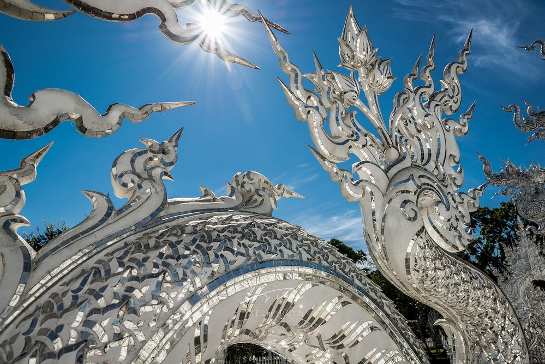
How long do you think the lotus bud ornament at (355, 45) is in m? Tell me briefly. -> Around 0.38 m long.
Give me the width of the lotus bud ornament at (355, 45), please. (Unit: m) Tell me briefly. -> My estimate is 0.21 m.
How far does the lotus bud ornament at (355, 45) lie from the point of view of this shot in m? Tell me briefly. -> It's about 3.02 m away.
